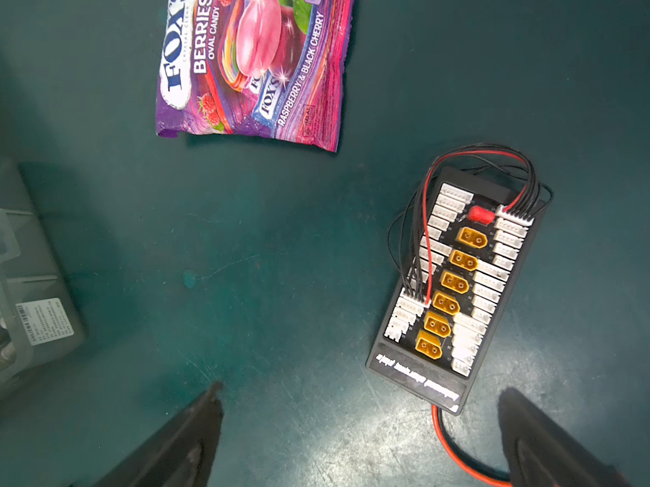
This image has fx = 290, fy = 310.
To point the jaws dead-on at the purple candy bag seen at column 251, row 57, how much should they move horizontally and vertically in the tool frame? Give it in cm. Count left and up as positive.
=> (+7.3, +10.7)
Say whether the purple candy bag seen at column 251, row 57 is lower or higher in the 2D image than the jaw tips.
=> higher
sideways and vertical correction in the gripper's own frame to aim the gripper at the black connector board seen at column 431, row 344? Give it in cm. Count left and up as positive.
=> (-4.8, -4.8)
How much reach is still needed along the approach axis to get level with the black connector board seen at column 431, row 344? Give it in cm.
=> 7.4
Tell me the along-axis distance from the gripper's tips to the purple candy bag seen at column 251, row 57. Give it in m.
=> 0.173
